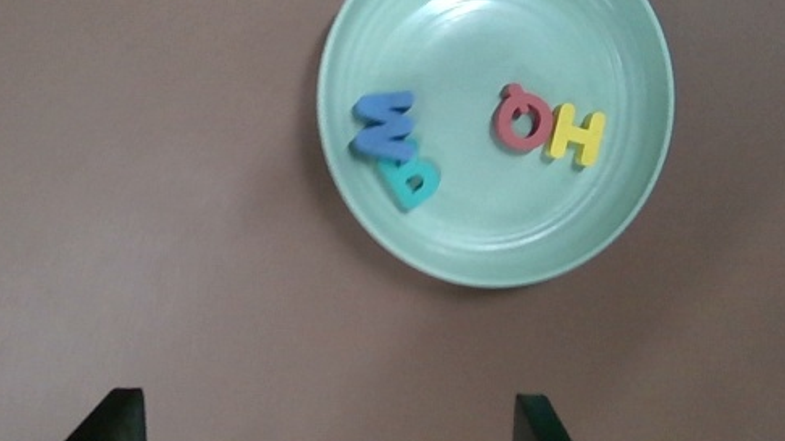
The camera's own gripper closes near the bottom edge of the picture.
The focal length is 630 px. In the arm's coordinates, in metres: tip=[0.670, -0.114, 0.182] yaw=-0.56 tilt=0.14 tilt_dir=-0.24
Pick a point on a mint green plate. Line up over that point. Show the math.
Mint green plate: at (486, 2)
Spot straight below the gripper: (307, 285)
Offset right in the picture: about 0.104 m
Offset up in the picture: about 0.157 m
Picture right, in the arm's axes = (cos(yaw), sin(yaw)) = (cos(-0.56), sin(-0.56)) = (0.847, -0.531)
Picture up, in the arm's axes = (-sin(yaw), cos(yaw)) = (0.531, 0.847)
Move = offset right * picture right + offset up * picture up = 0.104 * (0.847, -0.531) + 0.157 * (0.531, 0.847) = (0.171, 0.078) m
Goal = tip + move = (0.670, -0.114) + (0.171, 0.078) = (0.841, -0.036) m
Distance to move = sqrt(0.171^2 + 0.078^2) = 0.188 m
Already lined up (within 0.02 m)? 0.188 >= 0.02, so no
